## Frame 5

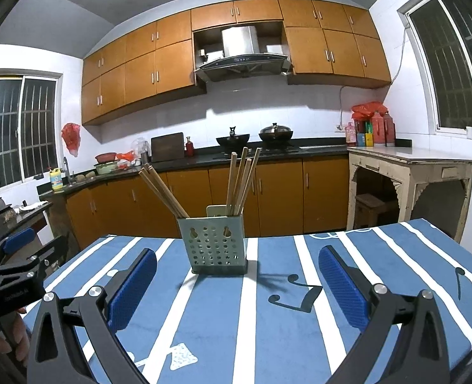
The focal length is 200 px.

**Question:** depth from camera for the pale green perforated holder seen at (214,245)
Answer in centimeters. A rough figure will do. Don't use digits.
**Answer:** forty centimetres

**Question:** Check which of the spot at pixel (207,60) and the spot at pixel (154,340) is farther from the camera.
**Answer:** the spot at pixel (207,60)

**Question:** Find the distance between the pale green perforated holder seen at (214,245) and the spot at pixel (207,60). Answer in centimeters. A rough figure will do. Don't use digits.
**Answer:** two hundred eighteen centimetres

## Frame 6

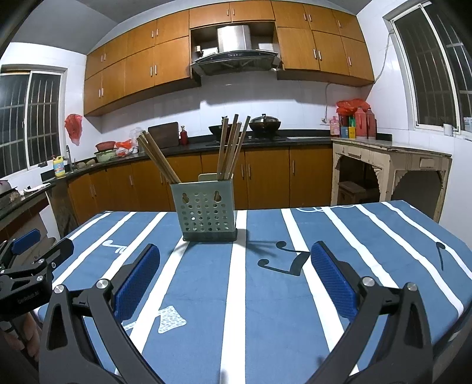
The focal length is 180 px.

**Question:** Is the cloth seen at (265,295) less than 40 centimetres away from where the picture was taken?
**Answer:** yes

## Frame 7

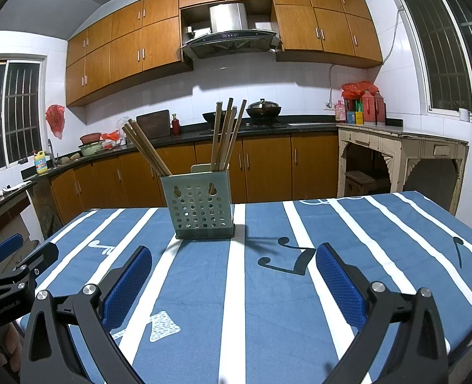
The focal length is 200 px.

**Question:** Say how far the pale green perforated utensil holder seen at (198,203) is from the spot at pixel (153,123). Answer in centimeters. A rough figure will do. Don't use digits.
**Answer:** one hundred ninety-eight centimetres

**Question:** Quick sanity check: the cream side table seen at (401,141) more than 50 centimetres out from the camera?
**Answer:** yes

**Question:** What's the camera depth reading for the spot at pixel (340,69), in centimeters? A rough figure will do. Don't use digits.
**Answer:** one hundred seventy centimetres

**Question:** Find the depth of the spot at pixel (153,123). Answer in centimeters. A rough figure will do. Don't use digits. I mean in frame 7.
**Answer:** one hundred ninety-nine centimetres

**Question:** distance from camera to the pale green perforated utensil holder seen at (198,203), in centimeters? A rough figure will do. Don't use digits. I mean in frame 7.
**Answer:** thirty-eight centimetres

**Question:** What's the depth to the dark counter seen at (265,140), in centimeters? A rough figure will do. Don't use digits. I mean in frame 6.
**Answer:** one hundred fifty-nine centimetres

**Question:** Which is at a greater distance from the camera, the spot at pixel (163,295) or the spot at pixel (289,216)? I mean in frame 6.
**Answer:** the spot at pixel (289,216)

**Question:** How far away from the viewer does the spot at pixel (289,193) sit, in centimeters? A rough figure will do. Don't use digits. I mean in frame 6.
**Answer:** one hundred sixty-one centimetres

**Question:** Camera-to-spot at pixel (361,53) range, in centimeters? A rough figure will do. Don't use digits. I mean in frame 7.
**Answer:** one hundred thirty centimetres

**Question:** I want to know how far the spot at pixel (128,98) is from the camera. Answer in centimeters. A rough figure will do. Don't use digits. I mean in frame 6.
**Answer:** one hundred seventy-one centimetres

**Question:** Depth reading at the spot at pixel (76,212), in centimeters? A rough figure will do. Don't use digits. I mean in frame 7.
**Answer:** one hundred forty centimetres

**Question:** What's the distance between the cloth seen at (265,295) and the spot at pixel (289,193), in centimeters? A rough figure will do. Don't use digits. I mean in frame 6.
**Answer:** one hundred forty-four centimetres

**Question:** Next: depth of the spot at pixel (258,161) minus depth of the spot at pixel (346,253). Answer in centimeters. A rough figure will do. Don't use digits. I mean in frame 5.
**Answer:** one hundred eleven centimetres

